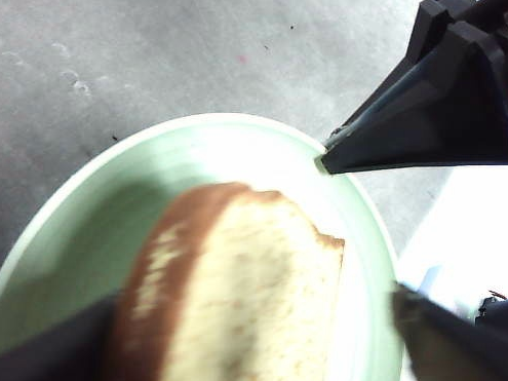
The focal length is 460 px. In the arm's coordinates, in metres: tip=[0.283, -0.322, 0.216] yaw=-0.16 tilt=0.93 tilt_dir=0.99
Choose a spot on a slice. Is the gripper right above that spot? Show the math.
Slice: pixel (236, 347)
Going straight down, the gripper lands at: (263, 298)
Error right in the picture ~ -0.017 m
Error up in the picture ~ -0.017 m
Picture right, in the arm's axes = (cos(yaw), sin(yaw)) = (cos(-0.16), sin(-0.16)) = (0.987, -0.159)
Picture up, in the arm's axes = (-sin(yaw), cos(yaw)) = (0.159, 0.987)
Move = error right * picture right + error up * picture up = -0.017 * (0.987, -0.159) + (-0.017) * (0.159, 0.987) = (-0.019, -0.014) m
Goal = tip + move = (0.283, -0.322) + (-0.019, -0.014) = (0.264, -0.336) m
Distance to move = sqrt((-0.019)**2 + (-0.014)**2) = 0.024 m
Lined up (within 0.02 m)? 0.024 >= 0.02, so no
